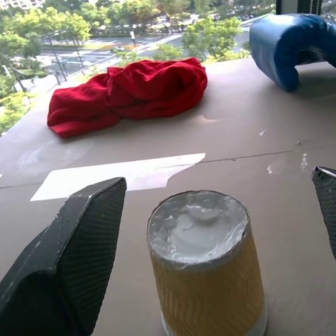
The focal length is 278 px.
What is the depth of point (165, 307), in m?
0.142
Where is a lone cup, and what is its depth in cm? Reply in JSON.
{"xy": [204, 266], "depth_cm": 11.9}
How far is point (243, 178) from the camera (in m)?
0.290
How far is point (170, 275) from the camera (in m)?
0.126
